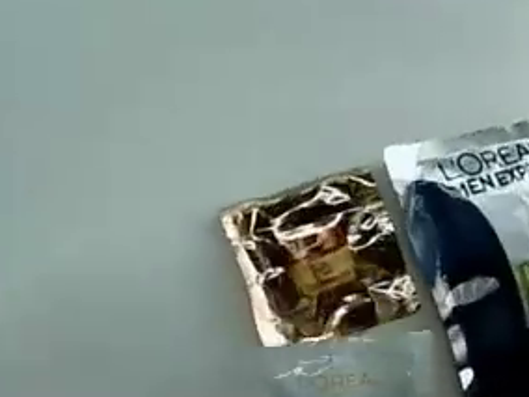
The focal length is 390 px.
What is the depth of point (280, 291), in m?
0.15
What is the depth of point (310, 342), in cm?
14.6
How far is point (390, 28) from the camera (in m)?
0.17
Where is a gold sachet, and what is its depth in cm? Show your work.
Location: (319, 260)
Edges: (246, 286), (396, 235)
Size in pixels = √((396 - 246)² + (286 - 235)²) = 158 px
Physical size ≈ 6.1 cm
Depth = focal length · physical size / size in pixels = 390 · 6.1 / 158 = 15.1 cm
